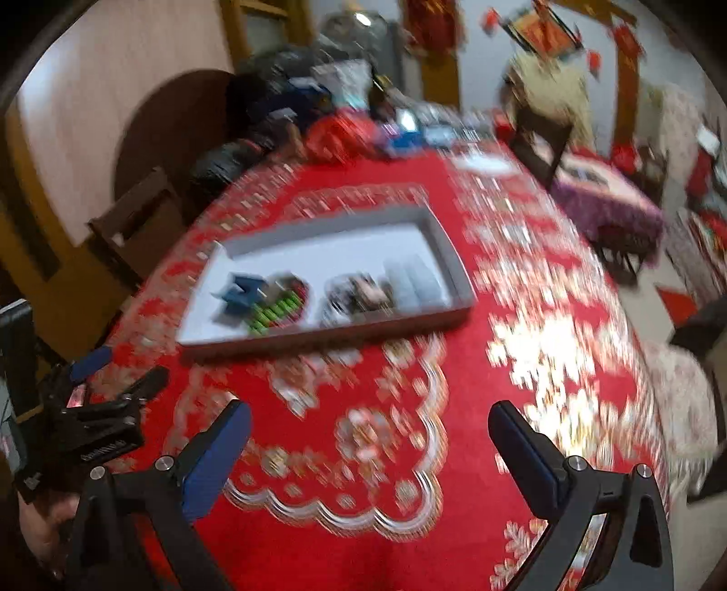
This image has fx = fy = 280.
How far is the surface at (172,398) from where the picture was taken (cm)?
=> 26.9
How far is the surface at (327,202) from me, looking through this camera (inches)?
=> 20.3
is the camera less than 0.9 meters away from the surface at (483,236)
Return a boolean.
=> True
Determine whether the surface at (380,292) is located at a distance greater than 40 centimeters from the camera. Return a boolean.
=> False
